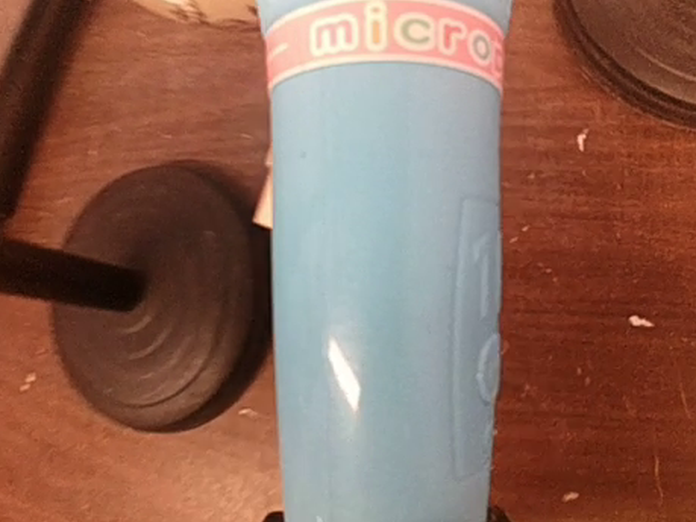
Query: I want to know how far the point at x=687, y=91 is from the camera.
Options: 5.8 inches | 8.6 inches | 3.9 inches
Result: 5.8 inches
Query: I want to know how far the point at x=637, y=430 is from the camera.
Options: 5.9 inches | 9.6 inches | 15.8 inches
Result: 5.9 inches
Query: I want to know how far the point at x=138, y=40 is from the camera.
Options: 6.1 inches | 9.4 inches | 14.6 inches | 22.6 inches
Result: 9.4 inches
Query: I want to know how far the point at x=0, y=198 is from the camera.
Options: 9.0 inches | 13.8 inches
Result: 9.0 inches
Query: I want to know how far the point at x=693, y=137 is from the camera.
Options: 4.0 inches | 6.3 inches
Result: 6.3 inches
